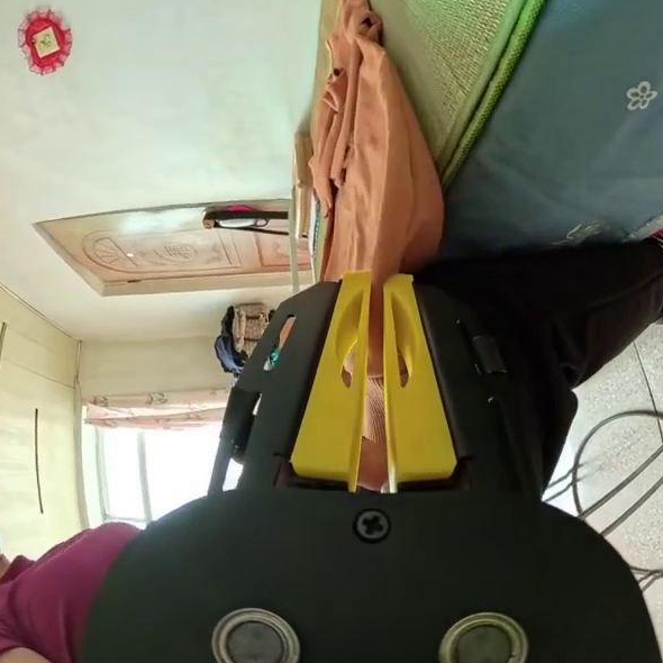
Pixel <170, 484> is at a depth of 3532 mm.
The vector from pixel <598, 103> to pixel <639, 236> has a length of 328 mm.
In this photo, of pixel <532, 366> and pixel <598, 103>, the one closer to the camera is pixel <598, 103>.
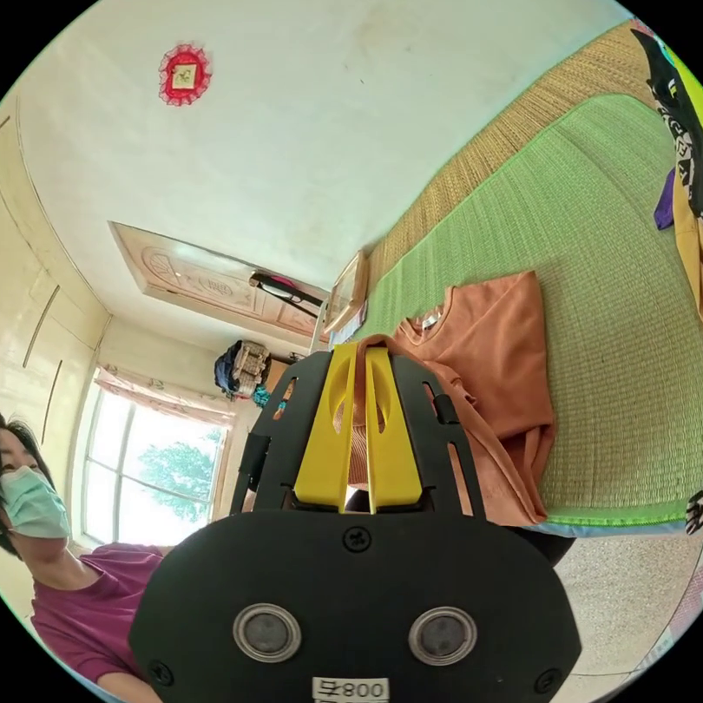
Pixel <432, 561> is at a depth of 39 mm.
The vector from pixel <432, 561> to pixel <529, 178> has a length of 680 mm.
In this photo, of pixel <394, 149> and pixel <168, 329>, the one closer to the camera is pixel <394, 149>.
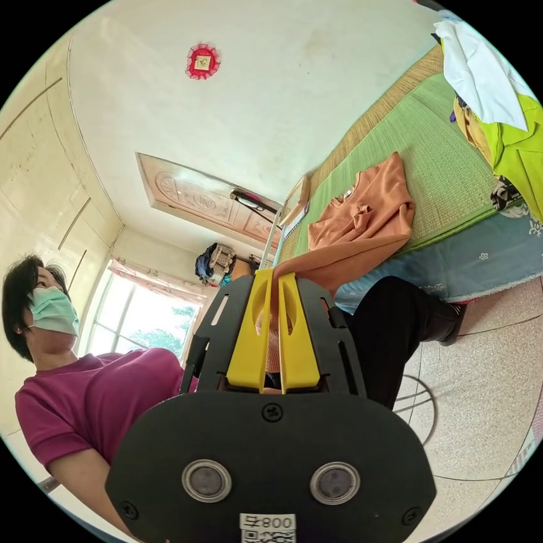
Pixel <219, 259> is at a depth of 2847 mm.
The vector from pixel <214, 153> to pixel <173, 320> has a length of 3325 mm.
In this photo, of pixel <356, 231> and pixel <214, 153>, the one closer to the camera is pixel <356, 231>.
